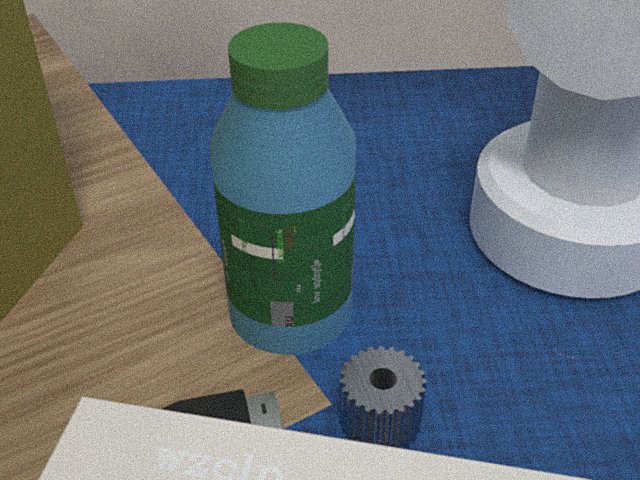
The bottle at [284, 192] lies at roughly 24 centimetres from the camera.
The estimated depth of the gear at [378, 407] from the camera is 25 centimetres.
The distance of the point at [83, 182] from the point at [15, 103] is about 9 centimetres.
